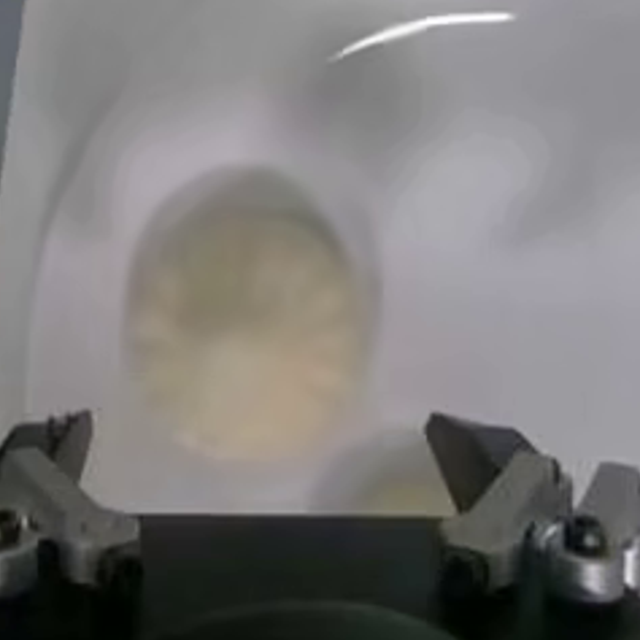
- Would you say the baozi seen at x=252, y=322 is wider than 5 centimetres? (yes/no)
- Yes
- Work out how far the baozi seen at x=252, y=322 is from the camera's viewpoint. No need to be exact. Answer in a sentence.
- It's roughly 31 centimetres from the lens.
